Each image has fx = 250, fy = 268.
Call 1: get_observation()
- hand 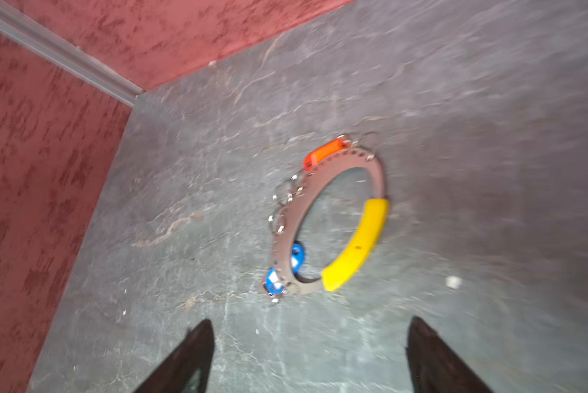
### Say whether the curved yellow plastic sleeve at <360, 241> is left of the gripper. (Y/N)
N

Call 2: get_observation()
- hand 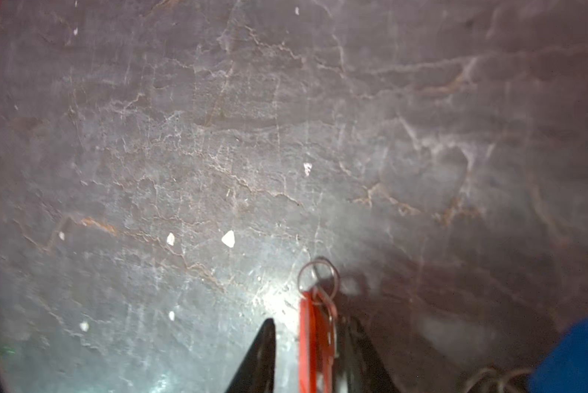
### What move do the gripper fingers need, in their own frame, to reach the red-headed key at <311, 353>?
0.3 centimetres right, 1.2 centimetres down and 0.1 centimetres forward in the hand's frame.

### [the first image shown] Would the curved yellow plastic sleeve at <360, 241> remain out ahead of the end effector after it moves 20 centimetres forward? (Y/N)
N

